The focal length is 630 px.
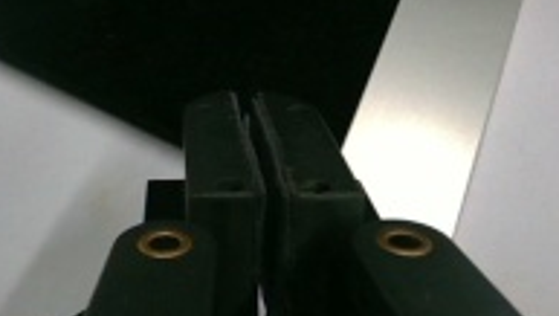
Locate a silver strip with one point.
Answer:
[424,100]

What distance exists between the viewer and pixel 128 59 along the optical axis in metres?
0.137

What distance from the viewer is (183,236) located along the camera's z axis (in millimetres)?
75

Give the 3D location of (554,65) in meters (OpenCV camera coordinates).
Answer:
(0.070, -0.024, 0.171)

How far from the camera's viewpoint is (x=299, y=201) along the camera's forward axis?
80 millimetres

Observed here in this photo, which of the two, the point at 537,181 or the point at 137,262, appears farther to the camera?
the point at 537,181

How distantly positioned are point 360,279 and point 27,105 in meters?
0.085

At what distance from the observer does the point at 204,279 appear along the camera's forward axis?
6.8 cm

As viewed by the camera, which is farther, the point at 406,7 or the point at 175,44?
the point at 406,7

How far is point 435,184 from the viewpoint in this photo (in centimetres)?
14.7

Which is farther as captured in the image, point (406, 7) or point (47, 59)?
point (406, 7)

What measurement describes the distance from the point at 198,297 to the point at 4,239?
0.067 m

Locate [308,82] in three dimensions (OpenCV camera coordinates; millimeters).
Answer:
(6, -17, 147)

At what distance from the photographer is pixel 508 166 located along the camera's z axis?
154 millimetres

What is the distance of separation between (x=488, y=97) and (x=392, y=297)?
106 millimetres

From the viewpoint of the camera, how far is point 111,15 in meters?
0.139

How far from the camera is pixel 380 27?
15.9 centimetres
